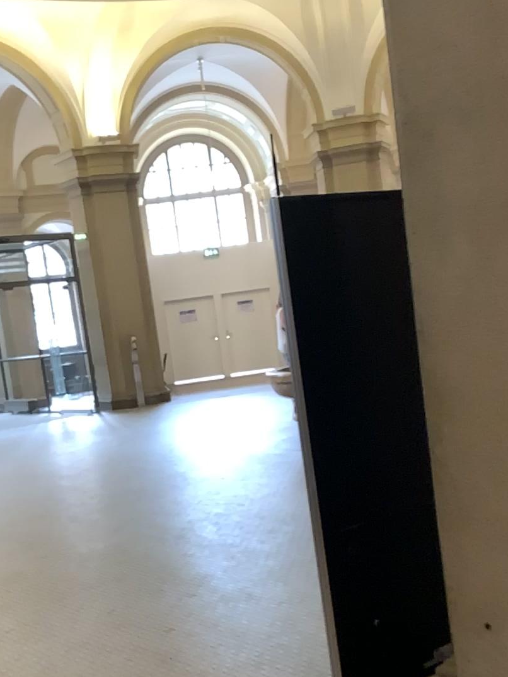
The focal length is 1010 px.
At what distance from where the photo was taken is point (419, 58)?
2765mm

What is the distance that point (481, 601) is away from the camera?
280 cm

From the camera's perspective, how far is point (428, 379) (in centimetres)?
282

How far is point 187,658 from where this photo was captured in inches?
168

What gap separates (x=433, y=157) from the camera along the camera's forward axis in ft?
9.05

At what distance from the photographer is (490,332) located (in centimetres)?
267

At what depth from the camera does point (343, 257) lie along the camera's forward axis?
136 inches

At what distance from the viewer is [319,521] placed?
11.0 ft

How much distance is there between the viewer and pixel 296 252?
3.40 meters
